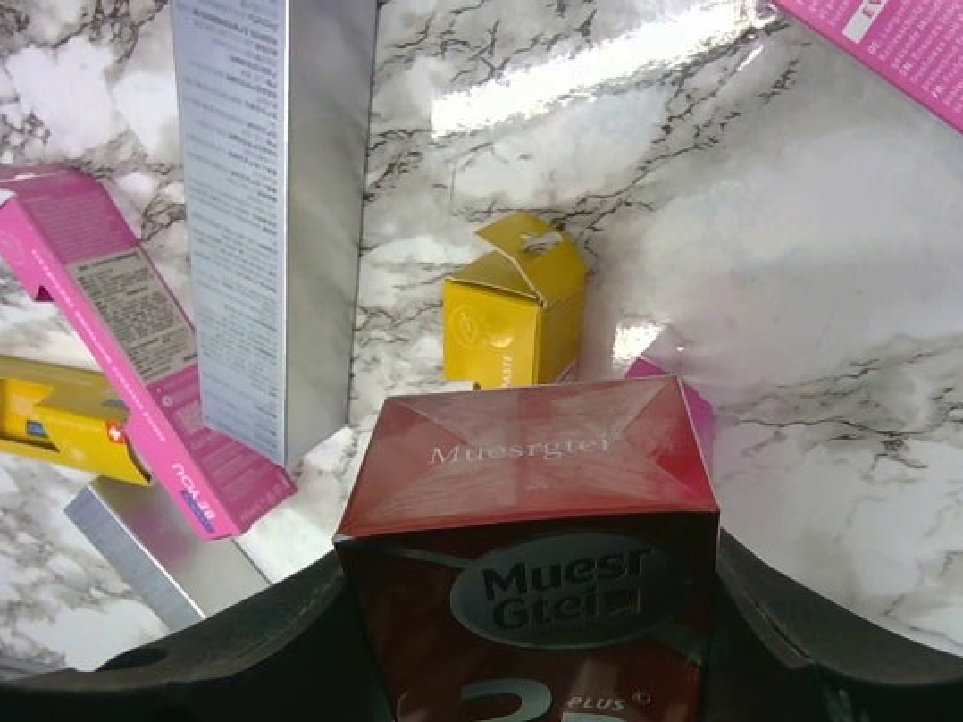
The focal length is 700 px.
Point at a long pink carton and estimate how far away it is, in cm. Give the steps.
Position in the image: (66, 242)
Opposite edges: (100, 364), (180, 308)
Size in the image = √((180 - 100)² + (364 - 308)²) = 98 px
True size ≈ 4.0 cm
Depth = focal length × true size / size in the image = 700 × 4.0 / 98 = 28.6 cm
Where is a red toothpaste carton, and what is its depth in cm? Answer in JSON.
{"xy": [527, 537], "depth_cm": 10.0}
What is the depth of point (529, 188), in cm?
22.0
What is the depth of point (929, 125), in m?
0.17
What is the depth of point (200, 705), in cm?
6.0
